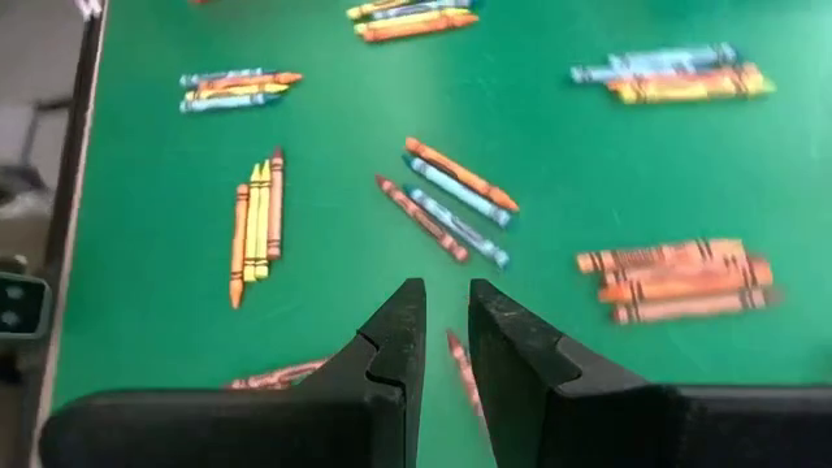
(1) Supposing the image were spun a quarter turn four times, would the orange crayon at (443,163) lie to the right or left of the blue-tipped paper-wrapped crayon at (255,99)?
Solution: Right.
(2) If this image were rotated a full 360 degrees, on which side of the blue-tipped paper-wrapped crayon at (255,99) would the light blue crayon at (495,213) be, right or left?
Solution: Right.
